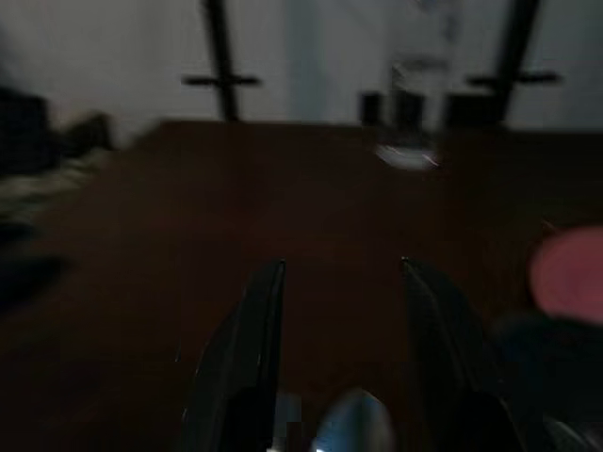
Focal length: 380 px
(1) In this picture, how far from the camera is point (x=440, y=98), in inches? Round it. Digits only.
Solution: 16
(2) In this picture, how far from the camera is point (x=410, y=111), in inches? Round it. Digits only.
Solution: 17
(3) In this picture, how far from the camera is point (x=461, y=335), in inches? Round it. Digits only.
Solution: 3
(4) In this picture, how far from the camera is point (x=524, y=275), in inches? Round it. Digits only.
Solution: 12
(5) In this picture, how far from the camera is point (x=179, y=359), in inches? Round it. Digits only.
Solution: 10
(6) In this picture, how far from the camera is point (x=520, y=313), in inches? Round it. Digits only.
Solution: 11
